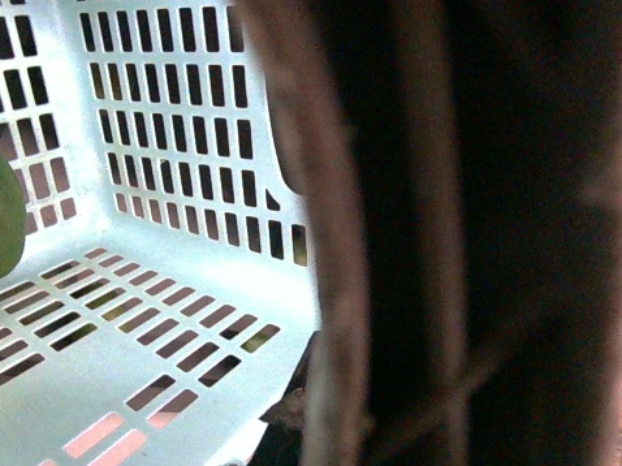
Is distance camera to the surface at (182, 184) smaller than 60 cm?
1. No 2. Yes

2

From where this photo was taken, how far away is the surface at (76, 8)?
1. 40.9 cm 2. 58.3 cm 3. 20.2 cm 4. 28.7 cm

4

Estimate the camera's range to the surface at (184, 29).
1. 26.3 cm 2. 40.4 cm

1

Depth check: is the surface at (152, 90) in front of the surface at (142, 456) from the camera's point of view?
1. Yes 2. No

2

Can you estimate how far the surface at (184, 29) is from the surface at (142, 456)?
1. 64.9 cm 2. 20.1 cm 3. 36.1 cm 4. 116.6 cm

2

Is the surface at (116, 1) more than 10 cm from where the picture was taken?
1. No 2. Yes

2

